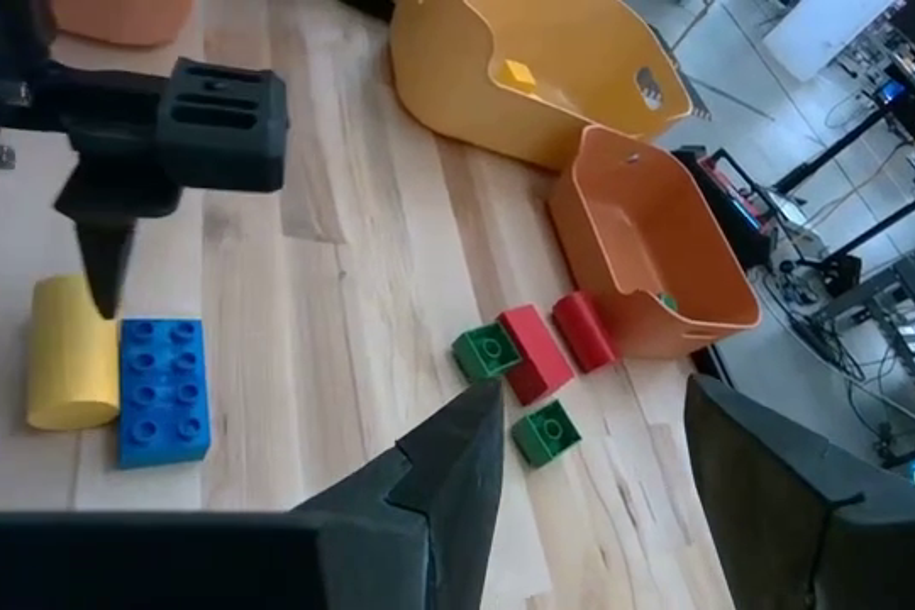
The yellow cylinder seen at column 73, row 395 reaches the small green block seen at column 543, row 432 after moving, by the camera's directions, 7.3 in to the right, 1.8 in down and 5.3 in forward.
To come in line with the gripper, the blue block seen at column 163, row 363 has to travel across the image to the right.
